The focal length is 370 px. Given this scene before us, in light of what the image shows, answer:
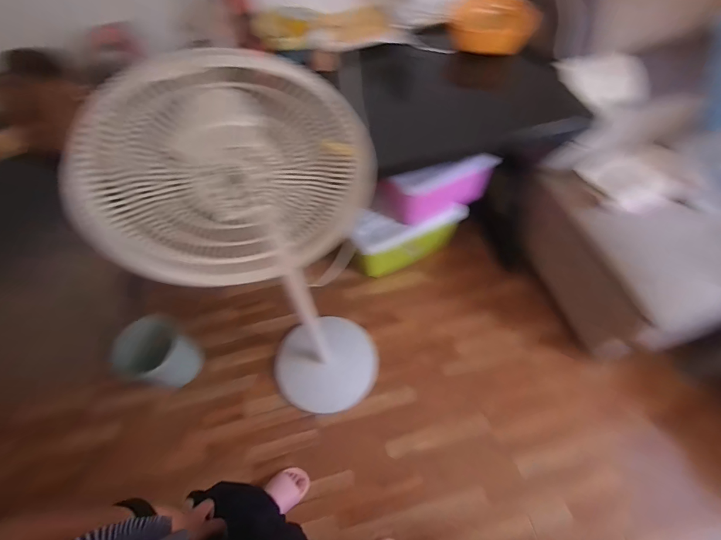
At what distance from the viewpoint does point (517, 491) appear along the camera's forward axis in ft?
3.727

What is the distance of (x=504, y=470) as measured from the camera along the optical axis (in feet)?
3.839

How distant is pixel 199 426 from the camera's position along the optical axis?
1286 millimetres

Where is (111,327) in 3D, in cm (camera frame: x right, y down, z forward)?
(-82.5, 19.1, 123.6)

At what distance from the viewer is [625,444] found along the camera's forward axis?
1152 millimetres

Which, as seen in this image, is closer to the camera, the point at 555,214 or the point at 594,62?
the point at 594,62

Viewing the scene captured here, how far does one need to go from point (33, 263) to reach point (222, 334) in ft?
2.163

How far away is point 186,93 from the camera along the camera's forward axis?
414 millimetres

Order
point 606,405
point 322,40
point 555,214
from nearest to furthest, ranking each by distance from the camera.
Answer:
point 322,40 → point 606,405 → point 555,214

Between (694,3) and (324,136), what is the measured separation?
133.8 centimetres

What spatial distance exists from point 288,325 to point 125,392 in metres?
0.592

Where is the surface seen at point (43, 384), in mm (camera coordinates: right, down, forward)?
(-964, 349, 1138)

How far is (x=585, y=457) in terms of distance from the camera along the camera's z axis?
45.45 inches

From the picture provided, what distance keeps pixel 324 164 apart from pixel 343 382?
0.963 meters

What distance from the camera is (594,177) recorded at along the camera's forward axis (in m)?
1.190

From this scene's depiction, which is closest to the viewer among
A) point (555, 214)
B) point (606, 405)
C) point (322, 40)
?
point (322, 40)

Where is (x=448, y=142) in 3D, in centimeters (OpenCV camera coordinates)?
(32.8, -47.7, 139.2)

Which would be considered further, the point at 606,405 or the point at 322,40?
the point at 606,405

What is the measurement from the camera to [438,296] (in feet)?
5.069

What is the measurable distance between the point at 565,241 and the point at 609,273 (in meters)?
0.179

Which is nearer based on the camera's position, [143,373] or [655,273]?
[655,273]

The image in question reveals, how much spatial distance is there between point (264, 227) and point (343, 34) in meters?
0.792

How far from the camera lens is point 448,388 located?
4.321 feet
